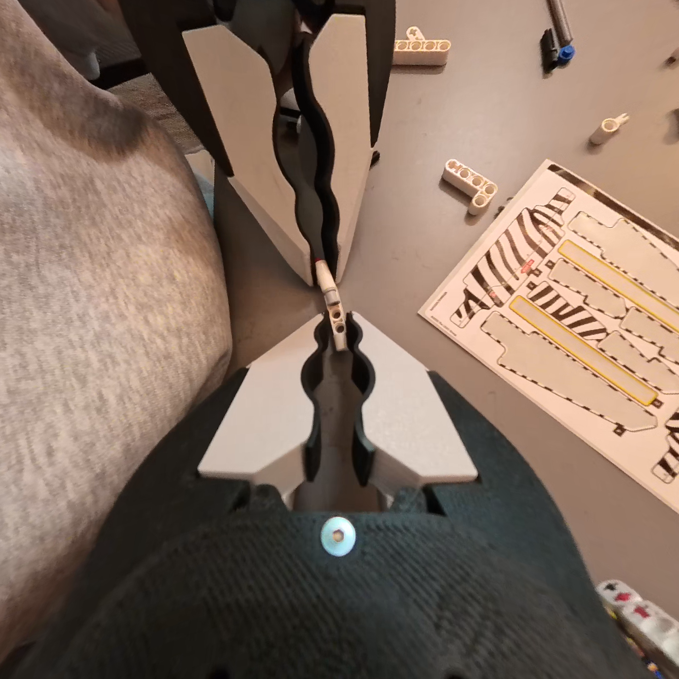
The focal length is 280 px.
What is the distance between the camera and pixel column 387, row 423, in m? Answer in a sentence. It's about 0.076 m away.
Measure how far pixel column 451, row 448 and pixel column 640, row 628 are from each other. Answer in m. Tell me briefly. 0.060 m or so.
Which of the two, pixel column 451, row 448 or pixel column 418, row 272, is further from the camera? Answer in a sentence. Pixel column 418, row 272 is more distant.
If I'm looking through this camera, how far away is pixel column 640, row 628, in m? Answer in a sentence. Pixel column 640, row 628 sits about 0.067 m away.
